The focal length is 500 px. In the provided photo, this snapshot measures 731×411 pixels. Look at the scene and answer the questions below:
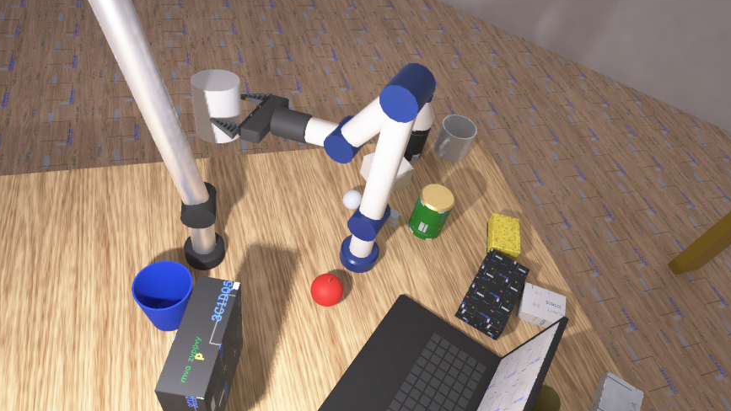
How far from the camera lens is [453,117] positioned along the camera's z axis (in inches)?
49.60

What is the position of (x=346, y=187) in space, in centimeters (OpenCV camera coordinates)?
(-4.4, -4.2, 114.9)

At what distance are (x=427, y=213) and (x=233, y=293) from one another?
46.2cm

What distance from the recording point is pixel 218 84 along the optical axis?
874mm

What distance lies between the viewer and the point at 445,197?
3.384 feet

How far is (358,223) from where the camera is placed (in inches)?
35.55

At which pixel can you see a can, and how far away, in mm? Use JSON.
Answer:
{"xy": [431, 211], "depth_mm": 1015}

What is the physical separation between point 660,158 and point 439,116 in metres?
1.119

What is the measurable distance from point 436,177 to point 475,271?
26.8cm

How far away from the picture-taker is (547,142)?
2.383 meters

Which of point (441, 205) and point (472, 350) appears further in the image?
point (441, 205)

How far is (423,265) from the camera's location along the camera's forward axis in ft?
3.445

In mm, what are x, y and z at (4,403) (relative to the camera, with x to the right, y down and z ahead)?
(-542, 298, 761)

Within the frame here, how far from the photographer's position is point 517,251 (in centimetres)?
106.8

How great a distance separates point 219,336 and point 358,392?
30.1cm

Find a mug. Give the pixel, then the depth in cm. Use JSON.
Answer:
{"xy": [453, 144], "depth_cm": 122.1}

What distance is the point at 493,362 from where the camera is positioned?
92.7 cm

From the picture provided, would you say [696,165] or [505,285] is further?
[696,165]

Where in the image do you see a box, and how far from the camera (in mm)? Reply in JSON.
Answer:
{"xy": [203, 352], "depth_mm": 639}

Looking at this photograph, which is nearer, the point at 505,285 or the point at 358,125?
the point at 358,125
